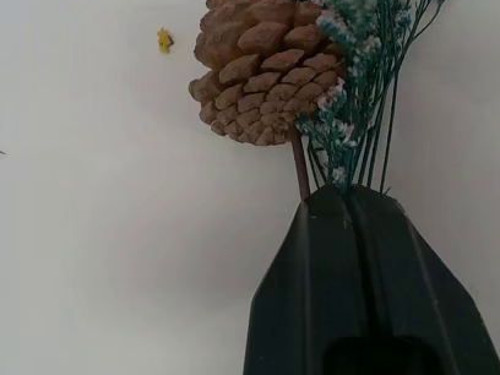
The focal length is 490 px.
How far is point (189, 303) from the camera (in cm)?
11.9
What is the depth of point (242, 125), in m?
0.113
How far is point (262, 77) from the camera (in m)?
0.107
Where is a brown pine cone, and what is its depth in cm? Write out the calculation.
Position in the image: (267, 55)
Edges: (196, 43), (338, 76)
Apparent size = sqrt((338 - 196)**2 + (76 - 43)**2) = 146 px
Real size ~ 3.4 cm
Distance = focal length * real size / apparent size = 490 * 3.4 / 146 = 11.4 cm
